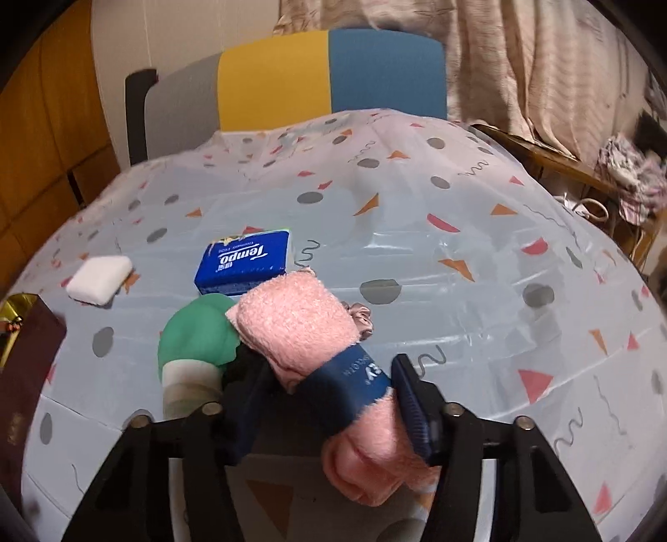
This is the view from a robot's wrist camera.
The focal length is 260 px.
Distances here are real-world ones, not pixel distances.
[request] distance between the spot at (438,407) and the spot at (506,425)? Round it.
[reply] 0.03 meters
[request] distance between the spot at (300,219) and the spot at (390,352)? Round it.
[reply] 0.17 meters
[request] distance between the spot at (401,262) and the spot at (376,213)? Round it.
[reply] 0.07 meters
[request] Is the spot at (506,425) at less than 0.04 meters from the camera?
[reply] no
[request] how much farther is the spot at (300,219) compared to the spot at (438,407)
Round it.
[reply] 0.18 meters
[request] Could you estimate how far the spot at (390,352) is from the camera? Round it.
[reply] 0.15 meters
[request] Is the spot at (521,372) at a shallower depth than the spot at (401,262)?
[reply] yes
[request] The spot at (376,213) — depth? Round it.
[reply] 0.24 meters
